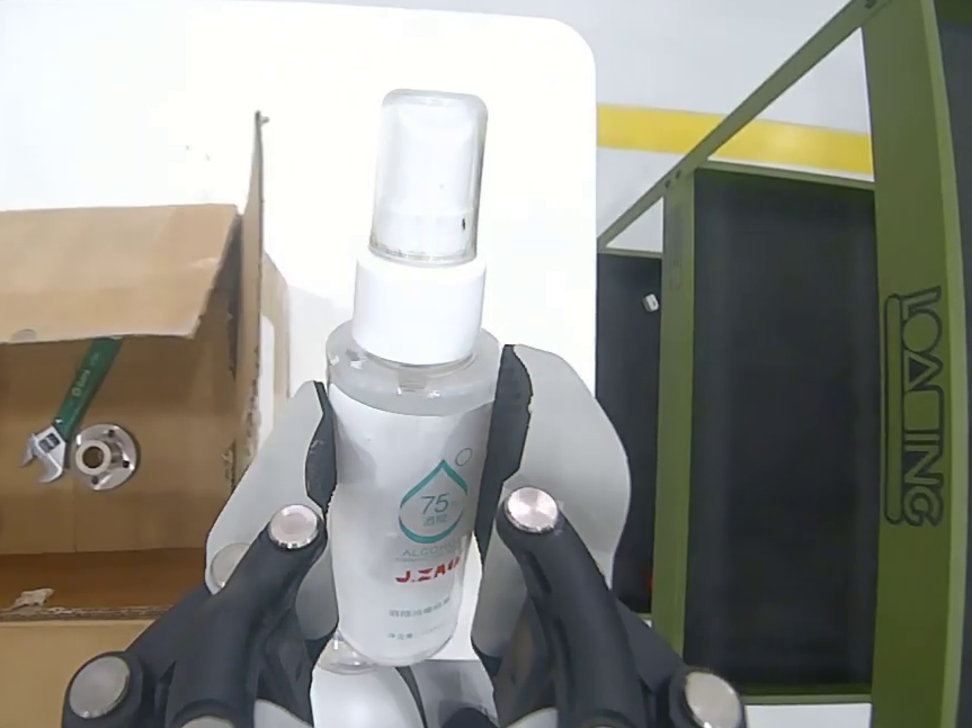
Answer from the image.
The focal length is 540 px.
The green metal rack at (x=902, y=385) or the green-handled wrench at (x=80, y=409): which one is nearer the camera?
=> The green metal rack, it seems.
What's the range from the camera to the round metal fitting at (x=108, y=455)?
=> The depth is 45.0 cm.
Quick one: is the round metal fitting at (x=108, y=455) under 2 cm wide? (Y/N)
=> N
